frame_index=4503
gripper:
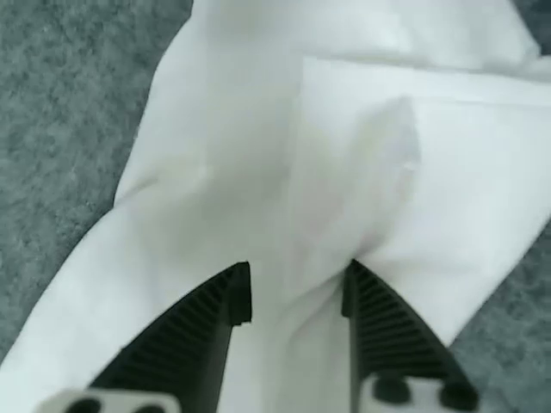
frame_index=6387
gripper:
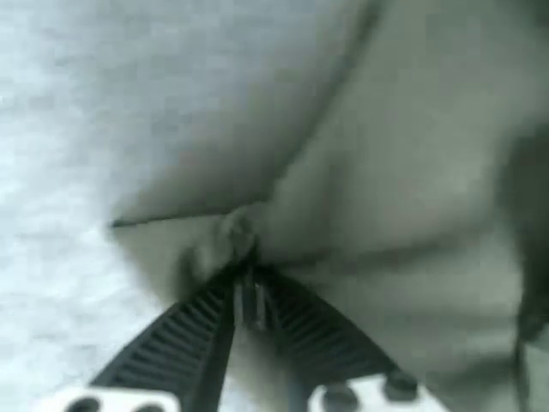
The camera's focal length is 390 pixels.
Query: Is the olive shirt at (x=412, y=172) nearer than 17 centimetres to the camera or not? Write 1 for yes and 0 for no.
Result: 1
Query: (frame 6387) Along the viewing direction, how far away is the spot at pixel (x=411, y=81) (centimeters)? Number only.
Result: 10.4
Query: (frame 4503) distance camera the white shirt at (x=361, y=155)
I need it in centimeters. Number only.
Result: 13.4
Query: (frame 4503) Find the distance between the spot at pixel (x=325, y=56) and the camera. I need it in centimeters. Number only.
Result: 13.6
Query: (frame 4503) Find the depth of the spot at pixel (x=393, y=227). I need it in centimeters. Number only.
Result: 13.4
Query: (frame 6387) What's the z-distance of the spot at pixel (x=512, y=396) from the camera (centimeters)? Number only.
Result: 14.6
